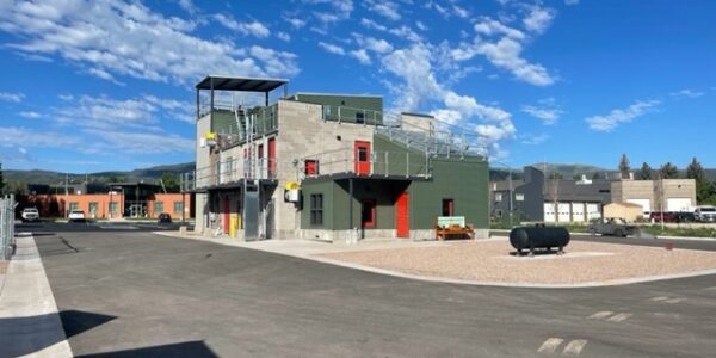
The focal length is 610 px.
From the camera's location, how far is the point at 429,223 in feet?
105

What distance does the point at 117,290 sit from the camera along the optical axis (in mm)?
13148

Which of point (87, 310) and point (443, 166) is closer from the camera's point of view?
point (87, 310)

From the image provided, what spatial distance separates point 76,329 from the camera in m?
8.87

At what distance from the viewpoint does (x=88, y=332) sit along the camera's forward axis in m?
8.71

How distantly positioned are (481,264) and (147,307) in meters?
10.9

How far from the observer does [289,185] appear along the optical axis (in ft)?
104

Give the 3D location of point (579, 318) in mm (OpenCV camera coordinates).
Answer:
(3616, 2271, 9906)

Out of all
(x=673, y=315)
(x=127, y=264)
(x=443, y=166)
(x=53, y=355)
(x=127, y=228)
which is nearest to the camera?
(x=53, y=355)

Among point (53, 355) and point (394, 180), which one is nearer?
point (53, 355)

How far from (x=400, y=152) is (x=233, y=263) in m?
15.8

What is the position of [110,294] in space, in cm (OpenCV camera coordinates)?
(-515, 239, 1261)

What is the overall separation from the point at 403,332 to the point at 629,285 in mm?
8030

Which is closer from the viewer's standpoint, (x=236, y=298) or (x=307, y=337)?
(x=307, y=337)

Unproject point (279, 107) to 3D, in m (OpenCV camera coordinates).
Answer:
(-4.15, -3.77, 32.16)

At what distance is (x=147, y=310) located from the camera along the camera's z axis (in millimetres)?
10523

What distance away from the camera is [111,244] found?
28797mm

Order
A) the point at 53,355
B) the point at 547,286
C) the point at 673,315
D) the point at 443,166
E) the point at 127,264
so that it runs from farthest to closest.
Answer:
the point at 443,166, the point at 127,264, the point at 547,286, the point at 673,315, the point at 53,355

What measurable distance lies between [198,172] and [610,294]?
35484 millimetres

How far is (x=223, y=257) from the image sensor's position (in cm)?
2142

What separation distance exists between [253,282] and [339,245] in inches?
501

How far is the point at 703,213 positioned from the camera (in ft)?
252

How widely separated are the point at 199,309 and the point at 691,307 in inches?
350
